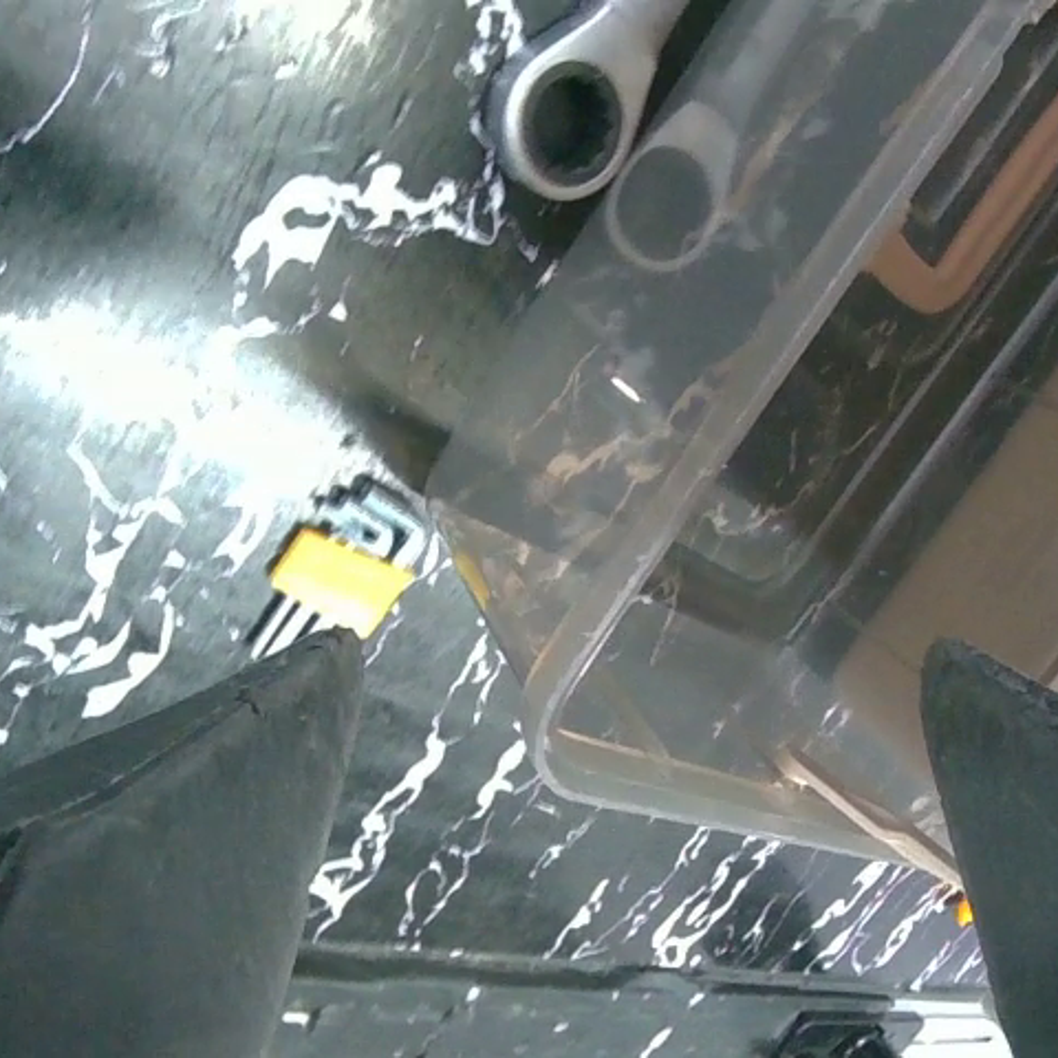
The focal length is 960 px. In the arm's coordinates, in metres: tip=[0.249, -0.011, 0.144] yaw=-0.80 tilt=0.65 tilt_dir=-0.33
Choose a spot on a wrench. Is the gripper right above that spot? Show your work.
Wrench: at (567, 93)
Spot straight below the gripper: (352, 365)
Error right in the picture ~ 0.061 m
Error up in the picture ~ 0.058 m
Picture right, in the arm's axes = (cos(yaw), sin(yaw)) = (cos(-0.80), sin(-0.80)) = (0.697, -0.717)
Picture up, in the arm's axes = (-sin(yaw), cos(yaw)) = (0.717, 0.697)
Move = error right * picture right + error up * picture up = 0.061 * (0.697, -0.717) + 0.058 * (0.717, 0.697) = (0.084, -0.003) m
New position = tip + move = (0.249, -0.011) + (0.084, -0.003) = (0.333, -0.014) m
Distance to move = sqrt(0.084**2 + (-0.003)**2) = 0.084 m
Lined up (within 0.02 m)? 0.084 >= 0.02, so no
